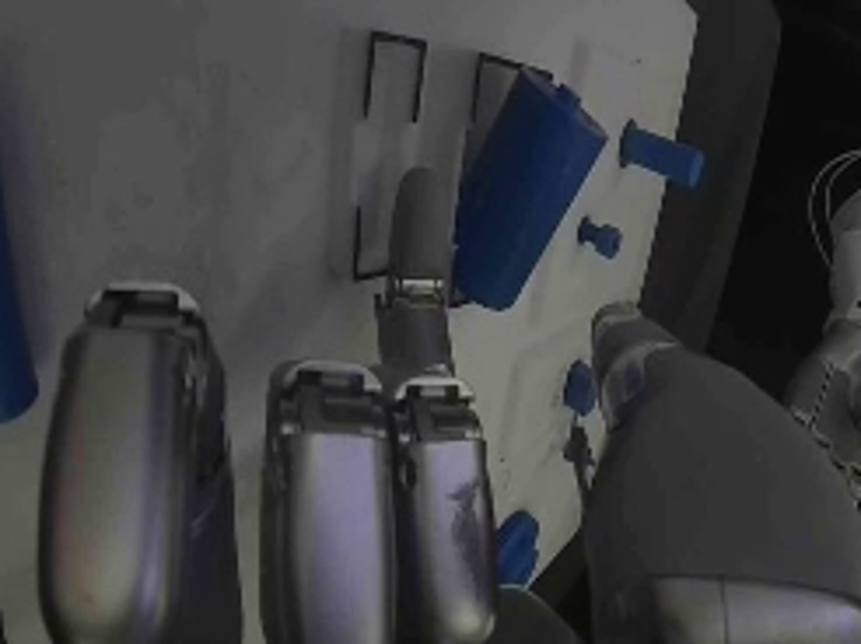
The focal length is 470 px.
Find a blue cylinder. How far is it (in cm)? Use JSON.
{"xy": [540, 145], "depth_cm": 13.7}
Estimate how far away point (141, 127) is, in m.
0.086
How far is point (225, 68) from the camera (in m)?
0.097
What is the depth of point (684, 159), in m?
0.224
